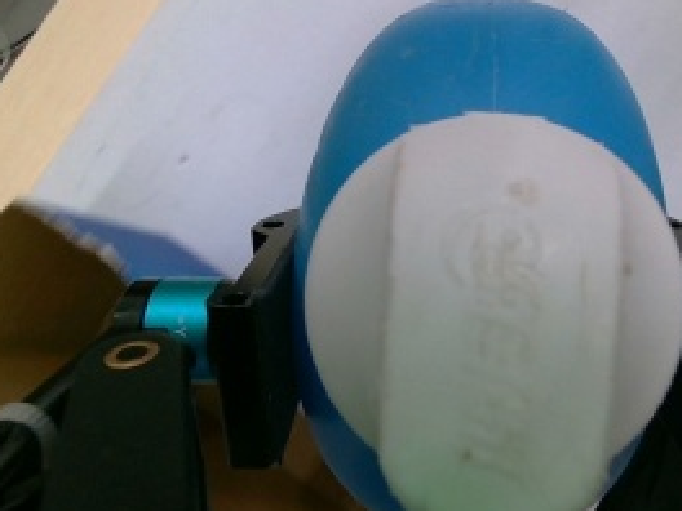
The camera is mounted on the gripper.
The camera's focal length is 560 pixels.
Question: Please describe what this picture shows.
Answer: A rounded blue object with a white oval top bearing raised markings sits between black gripper jaws, above a white surface and some brown, cardboard-like material.

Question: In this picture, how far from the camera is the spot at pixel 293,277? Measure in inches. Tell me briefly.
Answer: Maybe 3.7 inches.

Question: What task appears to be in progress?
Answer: Grasping or moving an object

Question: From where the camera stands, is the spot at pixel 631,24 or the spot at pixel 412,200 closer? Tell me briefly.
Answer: The spot at pixel 412,200 is nearer the lens.

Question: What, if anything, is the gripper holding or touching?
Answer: A blue bottle-like object with a white cap

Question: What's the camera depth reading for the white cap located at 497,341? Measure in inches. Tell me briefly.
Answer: The depth is 2.2 inches.

